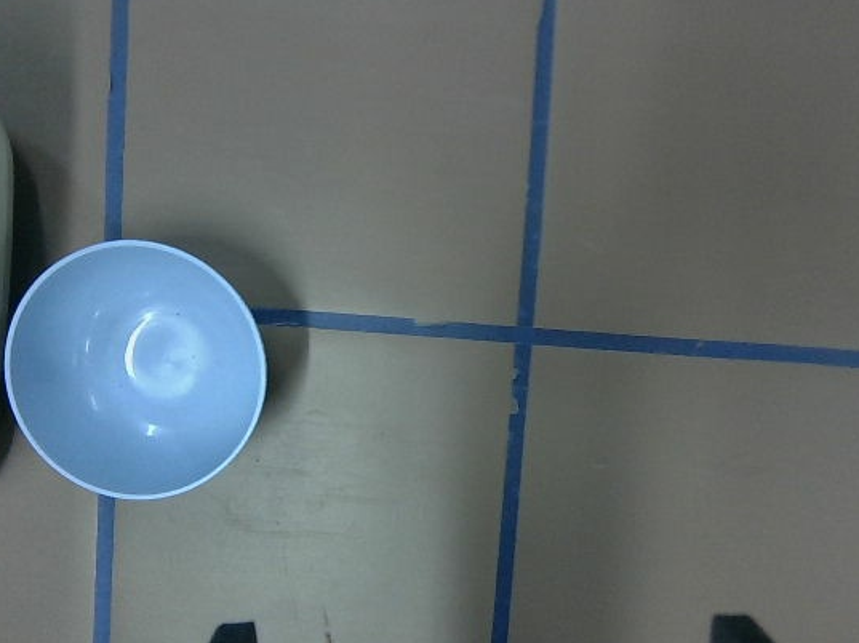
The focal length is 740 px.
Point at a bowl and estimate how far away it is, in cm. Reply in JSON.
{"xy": [135, 351], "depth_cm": 43.7}
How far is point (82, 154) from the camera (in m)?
0.426
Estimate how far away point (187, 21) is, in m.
0.418
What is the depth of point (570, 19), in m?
0.415
